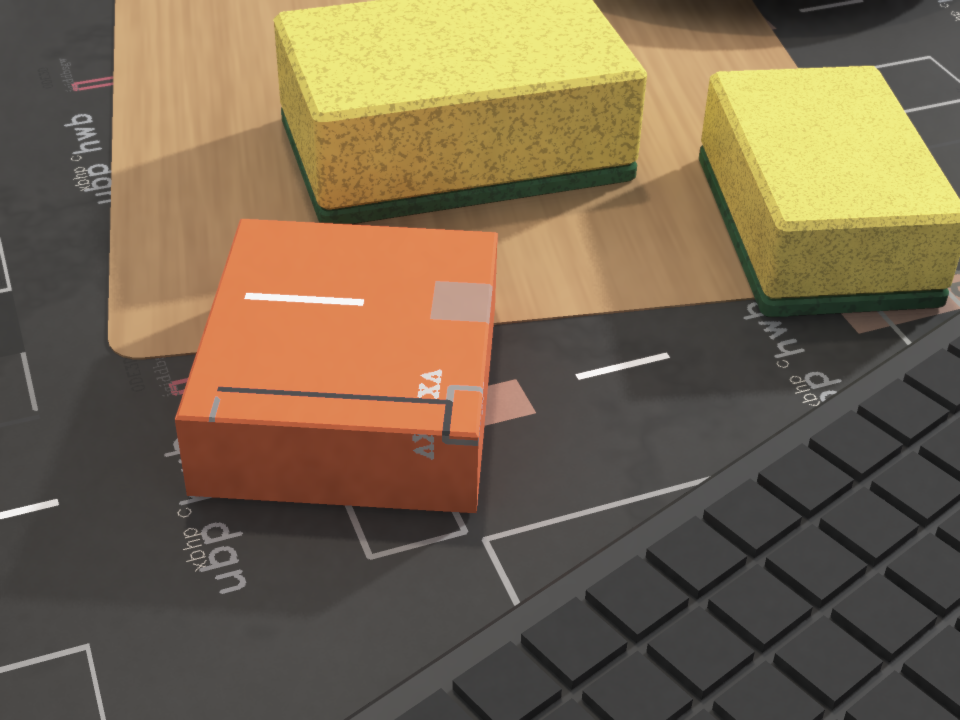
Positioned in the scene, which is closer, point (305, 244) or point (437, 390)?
point (437, 390)

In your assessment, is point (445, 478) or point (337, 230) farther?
point (337, 230)

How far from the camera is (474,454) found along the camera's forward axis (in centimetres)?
34.4

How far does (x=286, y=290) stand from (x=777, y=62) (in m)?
0.24

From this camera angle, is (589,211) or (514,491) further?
(589,211)

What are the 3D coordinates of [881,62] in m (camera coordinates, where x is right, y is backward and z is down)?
(0.147, -0.534, -0.109)

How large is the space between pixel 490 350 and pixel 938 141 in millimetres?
194

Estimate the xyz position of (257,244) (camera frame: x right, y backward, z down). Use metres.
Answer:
(-0.060, -0.395, -0.031)

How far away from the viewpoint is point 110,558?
0.35 m

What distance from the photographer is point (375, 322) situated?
371mm

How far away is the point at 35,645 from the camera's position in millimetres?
326

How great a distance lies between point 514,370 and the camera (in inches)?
15.76

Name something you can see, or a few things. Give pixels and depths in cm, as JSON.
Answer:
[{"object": "sponge", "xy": [455, 103], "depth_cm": 43.1}]

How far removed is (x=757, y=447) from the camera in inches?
14.16

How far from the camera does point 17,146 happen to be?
48.0 cm

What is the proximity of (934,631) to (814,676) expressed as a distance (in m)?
0.03

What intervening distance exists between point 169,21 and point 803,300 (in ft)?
0.88

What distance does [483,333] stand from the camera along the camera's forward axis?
368 millimetres
